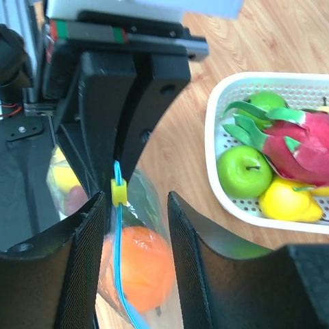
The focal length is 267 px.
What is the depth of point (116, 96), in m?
0.114
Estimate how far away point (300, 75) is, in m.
0.408
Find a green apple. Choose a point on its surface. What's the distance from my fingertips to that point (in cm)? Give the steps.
Where the fingertips would meet: at (136, 199), depth ~ 14.9 cm
Green apple: at (243, 171), depth ~ 37.1 cm
Ahead = object depth - fingertip depth = 37.1 - 14.9 = 22.2 cm
Right of the fingertips ~ 14.8 cm
Down from the fingertips ~ -0.8 cm
Straight-line distance = sqrt(ahead**2 + right**2 + down**2) = sqrt(22.2**2 + 14.8**2 + (-0.8)**2) = 26.7 cm
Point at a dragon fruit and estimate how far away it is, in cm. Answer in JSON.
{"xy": [306, 147], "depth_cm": 30.6}
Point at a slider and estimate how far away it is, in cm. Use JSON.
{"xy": [119, 192], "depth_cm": 15.8}
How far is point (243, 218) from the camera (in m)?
0.332
